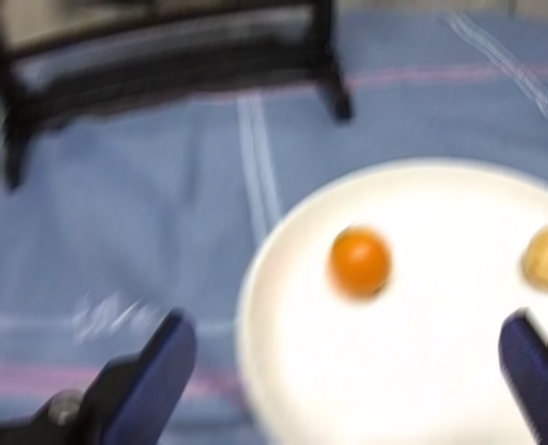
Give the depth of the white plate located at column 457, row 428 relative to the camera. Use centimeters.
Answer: 20.4
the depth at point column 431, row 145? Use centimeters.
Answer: 37.8
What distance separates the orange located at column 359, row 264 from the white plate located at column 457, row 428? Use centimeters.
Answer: 10.7
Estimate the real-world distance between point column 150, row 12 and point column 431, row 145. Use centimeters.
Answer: 29.3
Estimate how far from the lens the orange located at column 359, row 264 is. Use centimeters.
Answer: 25.0
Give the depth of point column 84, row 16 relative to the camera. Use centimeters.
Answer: 95.6
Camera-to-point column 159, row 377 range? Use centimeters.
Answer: 9.5
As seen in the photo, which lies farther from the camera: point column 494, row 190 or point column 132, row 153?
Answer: point column 132, row 153
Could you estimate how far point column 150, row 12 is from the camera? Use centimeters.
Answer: 39.0
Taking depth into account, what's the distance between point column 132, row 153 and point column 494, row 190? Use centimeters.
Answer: 30.5
